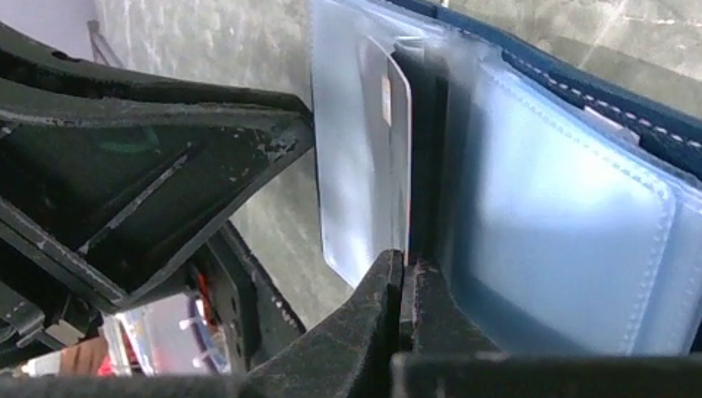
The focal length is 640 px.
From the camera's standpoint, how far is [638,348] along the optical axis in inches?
3.94

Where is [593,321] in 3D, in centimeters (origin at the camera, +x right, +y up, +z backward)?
(4.3, -2.2, -10.8)

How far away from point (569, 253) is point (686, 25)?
0.142 feet

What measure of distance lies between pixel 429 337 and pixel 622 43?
0.061 meters

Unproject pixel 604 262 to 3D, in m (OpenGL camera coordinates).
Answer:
(0.043, -0.011, -0.103)

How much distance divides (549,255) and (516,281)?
14mm

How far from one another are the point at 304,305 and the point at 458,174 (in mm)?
167

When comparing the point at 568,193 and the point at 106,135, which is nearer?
the point at 568,193

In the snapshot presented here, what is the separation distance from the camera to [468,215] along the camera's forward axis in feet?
0.461

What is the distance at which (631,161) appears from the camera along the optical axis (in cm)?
9.5

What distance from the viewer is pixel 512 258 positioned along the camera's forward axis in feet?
0.420

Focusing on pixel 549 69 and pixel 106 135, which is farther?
pixel 106 135

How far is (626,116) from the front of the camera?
0.101 m

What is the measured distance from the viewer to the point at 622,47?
0.106 meters

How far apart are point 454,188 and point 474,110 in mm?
21

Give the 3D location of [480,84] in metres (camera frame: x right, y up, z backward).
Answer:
(0.027, 0.024, -0.128)

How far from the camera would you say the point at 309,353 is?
9.0cm

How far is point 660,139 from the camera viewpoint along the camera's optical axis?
96 millimetres

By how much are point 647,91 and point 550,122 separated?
0.017 m

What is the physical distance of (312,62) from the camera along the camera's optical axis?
203 millimetres
